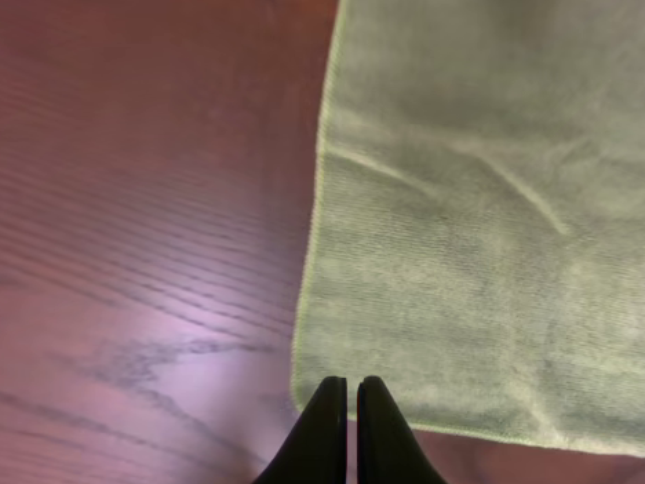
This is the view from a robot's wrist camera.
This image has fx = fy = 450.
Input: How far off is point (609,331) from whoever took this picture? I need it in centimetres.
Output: Approximately 25.5 cm
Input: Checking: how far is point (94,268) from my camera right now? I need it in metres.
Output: Approximately 0.253 m
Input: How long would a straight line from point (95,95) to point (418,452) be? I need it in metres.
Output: Approximately 0.245 m
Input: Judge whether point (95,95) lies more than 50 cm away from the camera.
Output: No
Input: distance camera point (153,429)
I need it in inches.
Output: Approximately 10.5 in
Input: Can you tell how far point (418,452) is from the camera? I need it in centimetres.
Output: Approximately 6.1 cm
